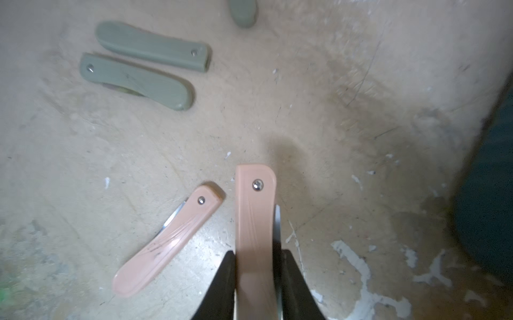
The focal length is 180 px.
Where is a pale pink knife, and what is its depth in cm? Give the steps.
Position in the image: (147, 263)
Opposite edges: (117, 294), (214, 192)
Size in the image = √((214 − 117)² + (294 − 192)²) = 141 px
Physical size ≈ 10.0 cm
Distance from the camera = focal length × physical size ÷ size in the image = 180 × 10.0 ÷ 141 = 12.8 cm
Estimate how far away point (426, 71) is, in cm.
15.1
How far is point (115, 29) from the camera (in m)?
0.153
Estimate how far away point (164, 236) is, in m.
0.135
